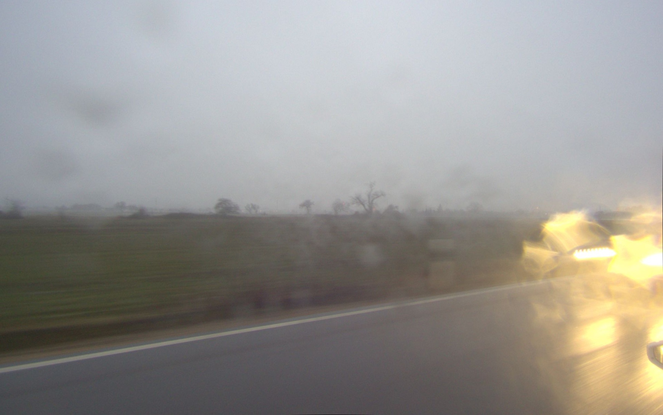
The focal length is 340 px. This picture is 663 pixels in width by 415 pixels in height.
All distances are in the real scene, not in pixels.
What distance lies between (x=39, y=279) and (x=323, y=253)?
39.9ft

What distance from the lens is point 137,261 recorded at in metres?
15.4

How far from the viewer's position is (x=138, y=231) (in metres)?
35.8

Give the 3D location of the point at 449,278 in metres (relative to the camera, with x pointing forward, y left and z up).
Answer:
(8.33, -2.82, -1.61)

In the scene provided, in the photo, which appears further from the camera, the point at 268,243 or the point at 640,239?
the point at 268,243

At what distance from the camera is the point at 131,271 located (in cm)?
1357

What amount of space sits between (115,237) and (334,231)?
21.1m

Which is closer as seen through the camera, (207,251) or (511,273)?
(511,273)

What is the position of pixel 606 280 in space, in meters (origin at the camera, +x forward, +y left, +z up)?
(8.18, -6.56, -1.64)

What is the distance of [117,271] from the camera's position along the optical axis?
13409mm

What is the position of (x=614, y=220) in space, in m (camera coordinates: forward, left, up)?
(8.28, -6.82, -0.24)

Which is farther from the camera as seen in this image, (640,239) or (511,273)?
(511,273)

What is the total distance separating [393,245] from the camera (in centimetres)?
2440

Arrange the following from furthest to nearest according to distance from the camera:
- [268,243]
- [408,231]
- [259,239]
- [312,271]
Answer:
[408,231], [259,239], [268,243], [312,271]

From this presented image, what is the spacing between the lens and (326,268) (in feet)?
47.4

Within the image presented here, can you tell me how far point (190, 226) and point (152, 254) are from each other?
30210 millimetres

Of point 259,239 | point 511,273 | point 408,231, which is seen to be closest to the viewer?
point 511,273

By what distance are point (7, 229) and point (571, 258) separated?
4701 centimetres

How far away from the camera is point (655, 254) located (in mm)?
7791

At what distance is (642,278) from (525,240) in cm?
2382

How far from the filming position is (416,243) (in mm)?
25624

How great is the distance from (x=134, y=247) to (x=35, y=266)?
25.1 feet

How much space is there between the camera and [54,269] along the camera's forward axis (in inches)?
527
